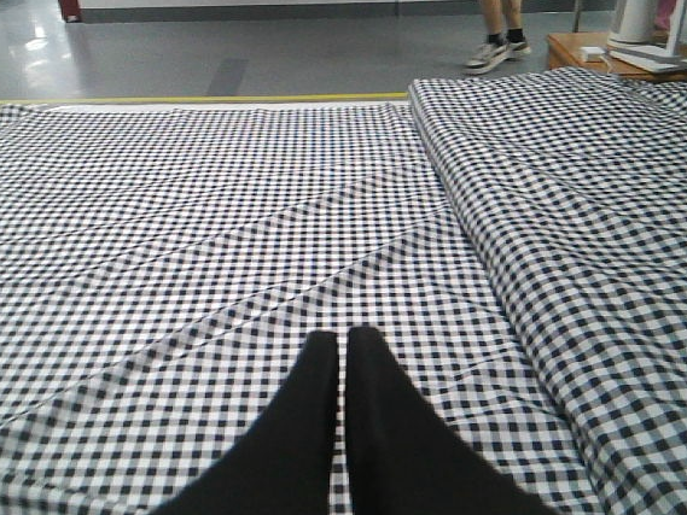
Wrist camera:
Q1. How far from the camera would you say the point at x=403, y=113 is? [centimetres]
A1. Approximately 147.4 centimetres

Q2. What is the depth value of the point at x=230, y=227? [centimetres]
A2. Approximately 102.7 centimetres

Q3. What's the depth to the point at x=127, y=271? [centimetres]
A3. Approximately 92.4 centimetres

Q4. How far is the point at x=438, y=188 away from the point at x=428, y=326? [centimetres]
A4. Approximately 39.6 centimetres

